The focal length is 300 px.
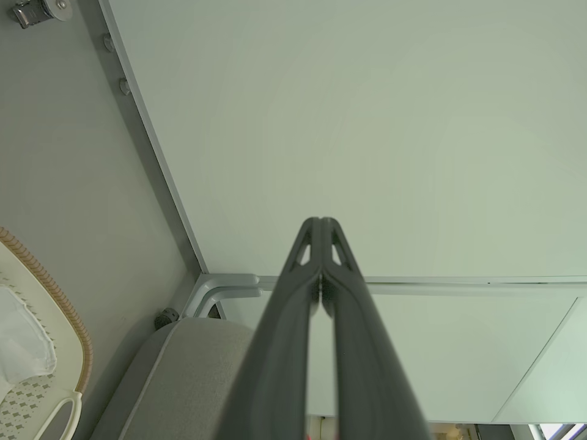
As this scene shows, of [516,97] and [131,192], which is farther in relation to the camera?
[131,192]

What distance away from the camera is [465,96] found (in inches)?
21.08

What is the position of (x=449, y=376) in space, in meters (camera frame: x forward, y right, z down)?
(1.103, 0.593, 0.594)

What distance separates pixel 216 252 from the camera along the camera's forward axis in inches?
34.54

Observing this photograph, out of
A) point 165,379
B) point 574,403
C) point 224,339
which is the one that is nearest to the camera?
point 165,379

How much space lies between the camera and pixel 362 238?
78.4cm

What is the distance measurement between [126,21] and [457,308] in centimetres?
108.6

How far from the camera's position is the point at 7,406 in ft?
1.29

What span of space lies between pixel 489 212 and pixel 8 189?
3.028ft

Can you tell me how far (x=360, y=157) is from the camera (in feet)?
2.13

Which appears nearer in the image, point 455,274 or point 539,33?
point 539,33

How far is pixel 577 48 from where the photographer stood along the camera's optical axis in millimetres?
455

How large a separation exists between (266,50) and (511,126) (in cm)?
49.7

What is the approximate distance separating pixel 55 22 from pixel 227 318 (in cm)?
90.3

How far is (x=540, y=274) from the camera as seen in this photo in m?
0.77

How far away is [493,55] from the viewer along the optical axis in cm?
48.7

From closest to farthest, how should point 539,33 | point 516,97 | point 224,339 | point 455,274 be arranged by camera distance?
point 539,33 → point 516,97 → point 224,339 → point 455,274

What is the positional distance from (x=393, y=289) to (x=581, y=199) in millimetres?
506

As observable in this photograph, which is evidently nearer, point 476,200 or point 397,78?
point 397,78

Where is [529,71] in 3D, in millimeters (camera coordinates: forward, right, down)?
(490, 423, -268)

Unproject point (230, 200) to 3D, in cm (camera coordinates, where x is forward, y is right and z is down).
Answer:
(76.3, -15.8, -5.0)

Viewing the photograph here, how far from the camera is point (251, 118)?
0.63 meters

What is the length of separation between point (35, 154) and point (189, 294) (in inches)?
23.60
